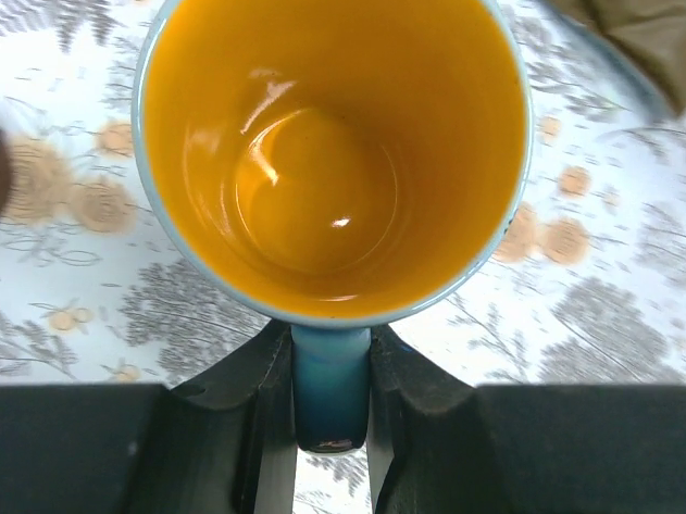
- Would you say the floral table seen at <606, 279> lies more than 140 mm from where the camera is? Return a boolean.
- true
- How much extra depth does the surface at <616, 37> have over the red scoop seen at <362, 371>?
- not found
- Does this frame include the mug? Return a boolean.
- true
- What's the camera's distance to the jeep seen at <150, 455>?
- not in the image
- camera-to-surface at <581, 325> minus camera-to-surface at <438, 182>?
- around 160 mm
